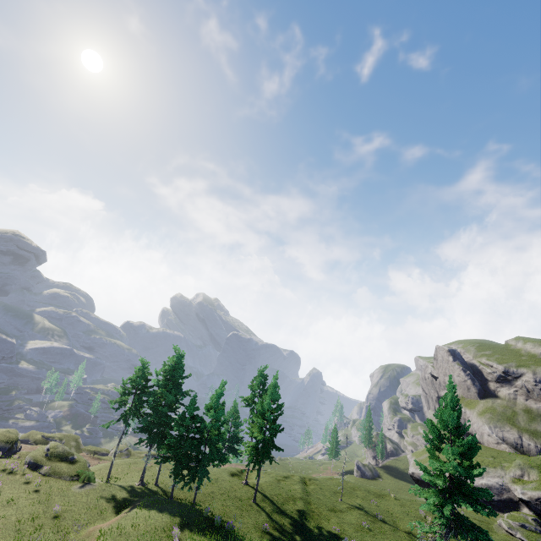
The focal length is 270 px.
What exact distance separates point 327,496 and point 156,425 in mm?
23575

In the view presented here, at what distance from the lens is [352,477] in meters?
63.9

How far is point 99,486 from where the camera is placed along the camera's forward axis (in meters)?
25.7

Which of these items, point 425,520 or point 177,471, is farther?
point 425,520

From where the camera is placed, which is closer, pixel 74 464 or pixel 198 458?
pixel 198 458

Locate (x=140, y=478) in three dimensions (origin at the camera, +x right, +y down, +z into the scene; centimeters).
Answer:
(-1336, 2145, 2784)

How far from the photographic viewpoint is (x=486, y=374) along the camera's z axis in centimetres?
6200

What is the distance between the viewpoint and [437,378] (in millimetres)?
73188

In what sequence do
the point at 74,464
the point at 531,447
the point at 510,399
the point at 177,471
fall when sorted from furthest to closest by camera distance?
1. the point at 510,399
2. the point at 531,447
3. the point at 74,464
4. the point at 177,471

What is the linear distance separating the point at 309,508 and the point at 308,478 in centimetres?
830

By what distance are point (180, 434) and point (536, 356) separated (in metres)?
77.2

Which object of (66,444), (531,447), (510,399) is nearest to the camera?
(531,447)

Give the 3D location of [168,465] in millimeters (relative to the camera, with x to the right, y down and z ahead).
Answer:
(-13686, 26179, 36344)

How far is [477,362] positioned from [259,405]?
6216cm

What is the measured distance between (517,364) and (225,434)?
222 feet

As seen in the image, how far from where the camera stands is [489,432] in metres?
52.1

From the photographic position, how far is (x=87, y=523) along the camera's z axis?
20.7m

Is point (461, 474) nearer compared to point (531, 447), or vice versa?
point (461, 474)

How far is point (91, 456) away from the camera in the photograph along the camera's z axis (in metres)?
52.8

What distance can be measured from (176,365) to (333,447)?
63.4m

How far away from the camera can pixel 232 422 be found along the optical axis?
151 feet

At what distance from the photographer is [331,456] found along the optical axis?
7231cm

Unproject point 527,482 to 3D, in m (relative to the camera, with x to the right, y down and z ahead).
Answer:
(35.68, 29.45, 37.62)
